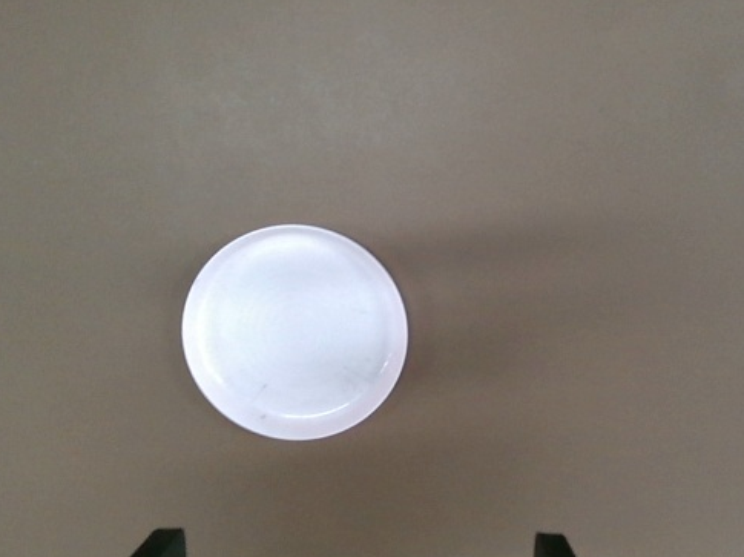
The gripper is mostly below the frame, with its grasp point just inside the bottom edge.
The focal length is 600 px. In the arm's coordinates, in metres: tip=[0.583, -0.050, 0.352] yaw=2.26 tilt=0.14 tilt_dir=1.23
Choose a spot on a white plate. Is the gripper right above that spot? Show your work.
White plate: pixel (293, 316)
Going straight down, the gripper lands at: (357, 306)
Error right in the image ≈ -0.055 m
Error up in the image ≈ -0.008 m
Image right, in the arm's axes = (cos(yaw), sin(yaw)) = (cos(2.26), sin(2.26)) = (-0.636, 0.772)
Image up, in the arm's axes = (-sin(yaw), cos(yaw)) = (-0.772, -0.636)
Move = error right × image right + error up × image up = -0.055 × (-0.636, 0.772) + (-0.008) × (-0.772, -0.636) = (0.041, -0.037) m
Goal = tip + move = (0.583, -0.050) + (0.041, -0.037) = (0.624, -0.087) m
Distance to move = √(0.041² + (-0.037)²) = 0.055 m
Lined up (within 0.02 m)? 0.055 ≥ 0.02, so no
